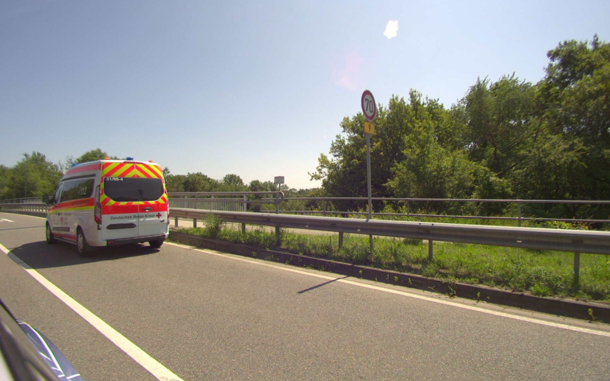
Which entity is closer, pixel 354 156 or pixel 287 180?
pixel 287 180

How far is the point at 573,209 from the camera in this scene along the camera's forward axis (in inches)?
685

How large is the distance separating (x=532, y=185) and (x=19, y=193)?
65106 millimetres

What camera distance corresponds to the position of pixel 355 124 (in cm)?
2639

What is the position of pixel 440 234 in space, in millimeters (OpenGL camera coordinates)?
(2291, -723, -5427)

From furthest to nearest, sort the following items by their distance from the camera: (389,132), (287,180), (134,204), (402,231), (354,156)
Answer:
(354,156), (389,132), (287,180), (134,204), (402,231)

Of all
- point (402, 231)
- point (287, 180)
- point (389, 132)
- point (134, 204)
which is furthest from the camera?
point (389, 132)

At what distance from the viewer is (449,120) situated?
25.9 meters

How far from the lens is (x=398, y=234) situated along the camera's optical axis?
5.86 m

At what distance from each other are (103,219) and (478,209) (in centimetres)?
1636

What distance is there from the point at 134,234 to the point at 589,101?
21.4m

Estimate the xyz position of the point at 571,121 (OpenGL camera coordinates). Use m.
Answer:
(15.75, 3.98, -19.08)

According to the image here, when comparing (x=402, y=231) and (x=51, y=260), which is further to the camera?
(x=51, y=260)

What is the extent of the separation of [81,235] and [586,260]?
10.4 metres

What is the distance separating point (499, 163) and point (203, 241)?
17221 millimetres

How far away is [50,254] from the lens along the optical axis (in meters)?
8.08

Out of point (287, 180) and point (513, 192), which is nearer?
point (287, 180)

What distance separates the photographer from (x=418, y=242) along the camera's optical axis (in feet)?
24.7

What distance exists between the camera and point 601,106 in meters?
16.5

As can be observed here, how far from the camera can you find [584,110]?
52.4 feet

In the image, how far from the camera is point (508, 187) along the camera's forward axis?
1659cm

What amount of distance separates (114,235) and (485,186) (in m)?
16.5

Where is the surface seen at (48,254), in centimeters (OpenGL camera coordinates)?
(-649, -158, -800)
